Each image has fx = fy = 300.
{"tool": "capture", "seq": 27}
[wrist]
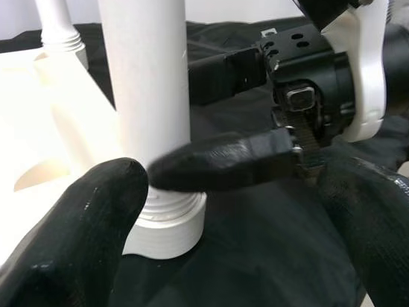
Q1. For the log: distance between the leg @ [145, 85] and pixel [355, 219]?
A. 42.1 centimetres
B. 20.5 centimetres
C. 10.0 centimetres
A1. C. 10.0 centimetres

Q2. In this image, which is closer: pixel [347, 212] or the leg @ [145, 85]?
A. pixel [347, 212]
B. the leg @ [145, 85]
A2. A. pixel [347, 212]

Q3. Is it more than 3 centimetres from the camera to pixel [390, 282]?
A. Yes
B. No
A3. A. Yes

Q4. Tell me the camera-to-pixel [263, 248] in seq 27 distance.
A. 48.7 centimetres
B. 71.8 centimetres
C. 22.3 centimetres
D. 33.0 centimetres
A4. C. 22.3 centimetres

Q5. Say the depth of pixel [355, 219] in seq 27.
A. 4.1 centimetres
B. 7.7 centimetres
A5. B. 7.7 centimetres

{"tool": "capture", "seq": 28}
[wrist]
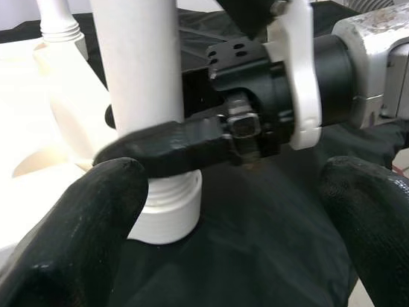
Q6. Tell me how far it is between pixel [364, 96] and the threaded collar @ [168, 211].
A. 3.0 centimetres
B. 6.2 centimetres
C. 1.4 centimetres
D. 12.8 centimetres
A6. D. 12.8 centimetres

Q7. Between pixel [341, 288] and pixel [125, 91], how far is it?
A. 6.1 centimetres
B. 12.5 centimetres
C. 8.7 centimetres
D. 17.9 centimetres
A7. D. 17.9 centimetres

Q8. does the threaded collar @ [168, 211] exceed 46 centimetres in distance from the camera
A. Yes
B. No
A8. B. No

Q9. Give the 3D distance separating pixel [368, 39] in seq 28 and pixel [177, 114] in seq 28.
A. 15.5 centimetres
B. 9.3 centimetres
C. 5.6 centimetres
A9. B. 9.3 centimetres

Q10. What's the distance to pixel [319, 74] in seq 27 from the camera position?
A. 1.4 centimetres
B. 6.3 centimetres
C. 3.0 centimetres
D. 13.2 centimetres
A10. D. 13.2 centimetres

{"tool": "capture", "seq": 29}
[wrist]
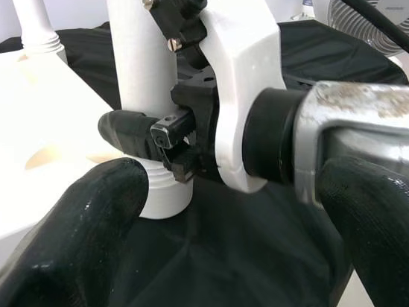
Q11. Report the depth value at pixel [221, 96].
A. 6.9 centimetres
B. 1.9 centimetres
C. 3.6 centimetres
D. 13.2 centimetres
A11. D. 13.2 centimetres

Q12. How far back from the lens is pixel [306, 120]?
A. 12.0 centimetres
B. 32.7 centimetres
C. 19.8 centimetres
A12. A. 12.0 centimetres

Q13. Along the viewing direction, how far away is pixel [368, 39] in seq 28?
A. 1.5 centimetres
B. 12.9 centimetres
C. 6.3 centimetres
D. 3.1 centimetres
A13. B. 12.9 centimetres

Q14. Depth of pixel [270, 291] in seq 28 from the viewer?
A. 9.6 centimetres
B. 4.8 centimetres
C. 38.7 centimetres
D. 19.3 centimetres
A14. D. 19.3 centimetres

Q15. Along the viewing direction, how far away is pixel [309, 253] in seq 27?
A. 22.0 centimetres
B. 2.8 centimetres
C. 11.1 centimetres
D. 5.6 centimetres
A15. A. 22.0 centimetres

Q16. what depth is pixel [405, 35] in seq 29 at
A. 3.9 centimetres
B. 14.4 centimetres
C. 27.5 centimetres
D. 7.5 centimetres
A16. B. 14.4 centimetres

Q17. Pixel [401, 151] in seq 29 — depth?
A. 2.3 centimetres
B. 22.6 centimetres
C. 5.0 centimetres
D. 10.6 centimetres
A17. D. 10.6 centimetres

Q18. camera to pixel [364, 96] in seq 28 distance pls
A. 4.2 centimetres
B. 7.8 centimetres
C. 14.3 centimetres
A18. C. 14.3 centimetres

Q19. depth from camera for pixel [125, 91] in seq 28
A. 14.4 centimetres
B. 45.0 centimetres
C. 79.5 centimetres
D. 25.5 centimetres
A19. A. 14.4 centimetres

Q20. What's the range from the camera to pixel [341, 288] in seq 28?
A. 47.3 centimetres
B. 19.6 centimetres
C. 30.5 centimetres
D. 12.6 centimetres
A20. B. 19.6 centimetres

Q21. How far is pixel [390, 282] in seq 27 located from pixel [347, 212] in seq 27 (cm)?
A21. 2.0 centimetres

